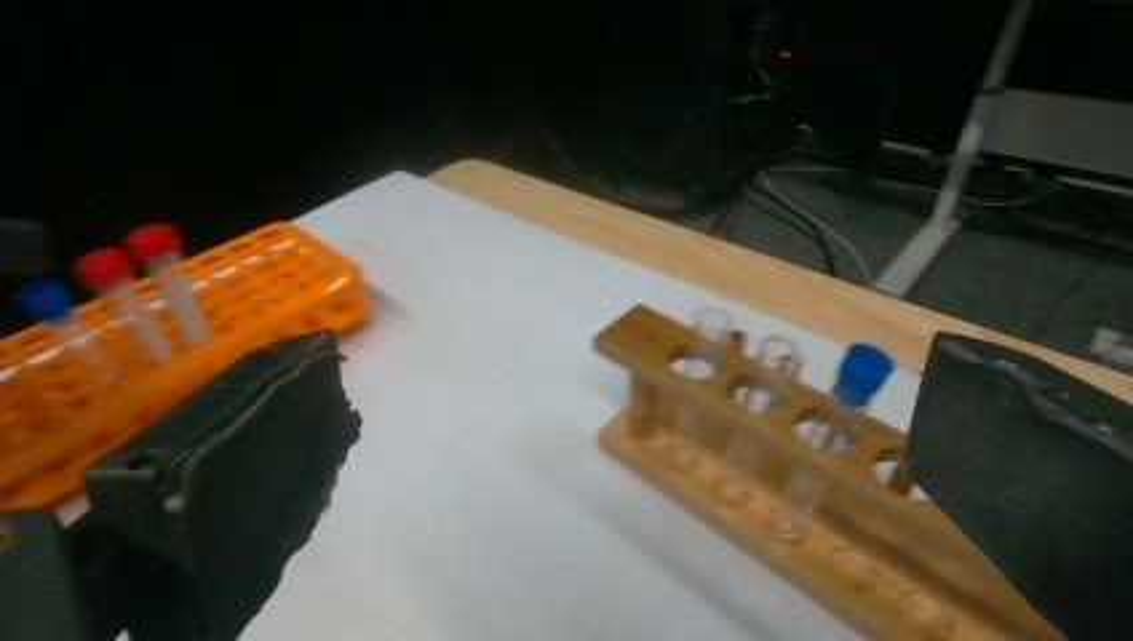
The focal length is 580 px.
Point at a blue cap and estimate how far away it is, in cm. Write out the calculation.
Location: (867, 364)
Opposite edges: (847, 404), (875, 349)
Span in the image = √((875 - 847)² + (404 - 349)²) = 62 px
Physical span ≈ 2.1 cm
Distance = focal length × physical span / span in the image = 580 × 2.1 / 62 = 19.6 cm
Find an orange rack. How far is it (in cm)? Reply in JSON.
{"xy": [276, 287], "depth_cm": 39.2}
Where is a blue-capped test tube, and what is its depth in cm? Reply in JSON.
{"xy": [41, 297], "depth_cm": 27.9}
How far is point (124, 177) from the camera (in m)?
0.870
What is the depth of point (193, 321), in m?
0.338
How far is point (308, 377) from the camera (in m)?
0.076
